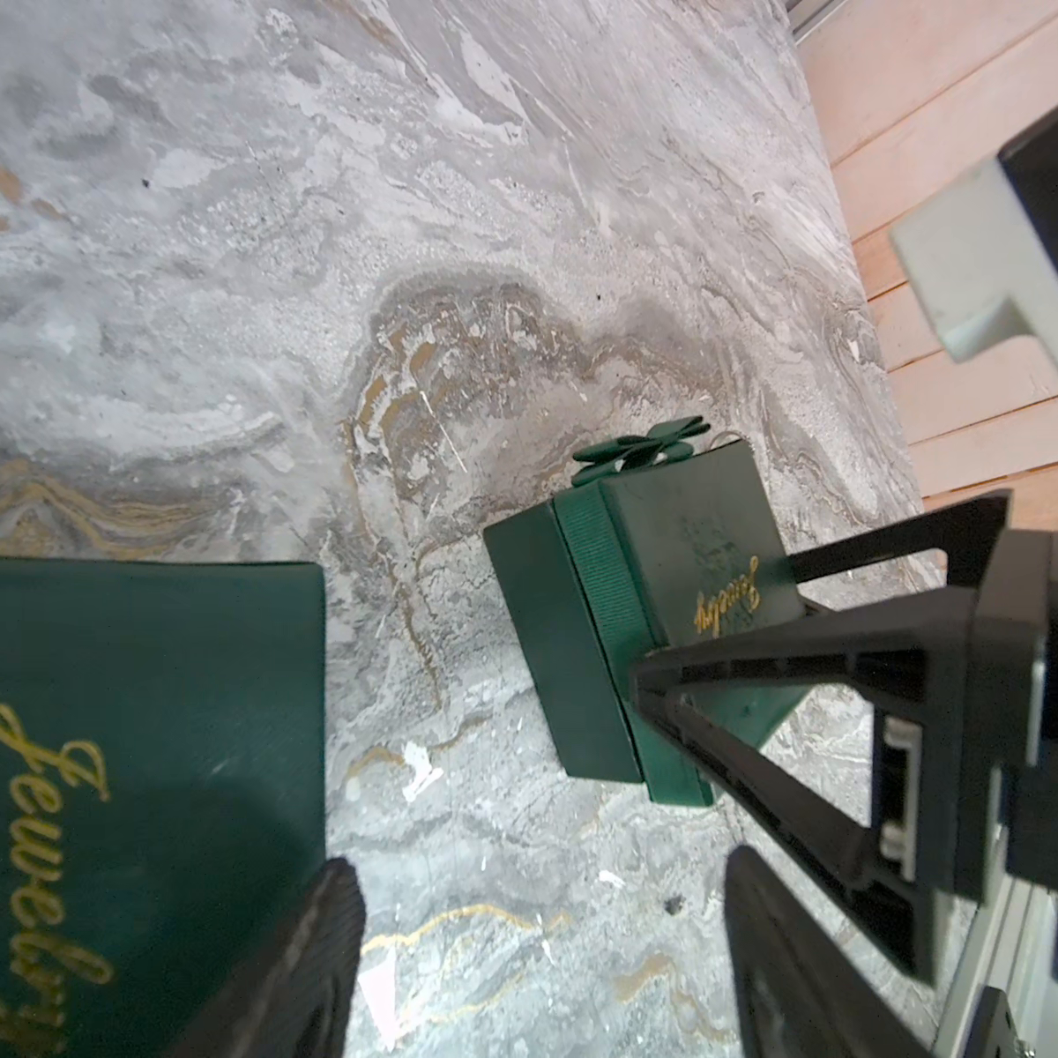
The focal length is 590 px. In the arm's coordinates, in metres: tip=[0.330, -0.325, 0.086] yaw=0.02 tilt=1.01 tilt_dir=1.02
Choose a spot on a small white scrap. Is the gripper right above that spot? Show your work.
Small white scrap: at (419, 762)
Going straight down, the gripper lands at: (355, 835)
Gap right in the image ≈ 0.016 m
Gap up in the image ≈ 0.016 m
Image right, in the arm's axes = (cos(yaw), sin(yaw)) = (cos(0.02), sin(0.02)) = (1.000, 0.020)
Image up, in the arm's axes = (-sin(yaw), cos(yaw)) = (-0.020, 1.000)
Move = gap right * image right + gap up * image up = 0.016 * (1.000, 0.020) + 0.016 * (-0.020, 1.000) = (0.016, 0.016) m
New position = tip + move = (0.330, -0.325) + (0.016, 0.016) = (0.346, -0.309) m
Length of the move = sqrt(0.016^2 + 0.016^2) = 0.023 m
Lined up (within 0.02 m)? 0.023 >= 0.02, so no
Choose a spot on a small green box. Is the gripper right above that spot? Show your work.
Small green box: at (642, 563)
Going straight down, the gripper lands at: (355, 835)
Gap right in the image ≈ 0.050 m
Gap up in the image ≈ 0.062 m
Image right, in the arm's axes = (cos(yaw), sin(yaw)) = (cos(0.02), sin(0.02)) = (1.000, 0.020)
Image up, in the arm's axes = (-sin(yaw), cos(yaw)) = (-0.020, 1.000)
Move = gap right * image right + gap up * image up = 0.050 * (1.000, 0.020) + 0.062 * (-0.020, 1.000) = (0.049, 0.063) m
New position = tip + move = (0.330, -0.325) + (0.049, 0.063) = (0.379, -0.262) m
Length of the move = sqrt(0.049^2 + 0.063^2) = 0.080 m
Lined up (within 0.02 m)? 0.080 >= 0.02, so no
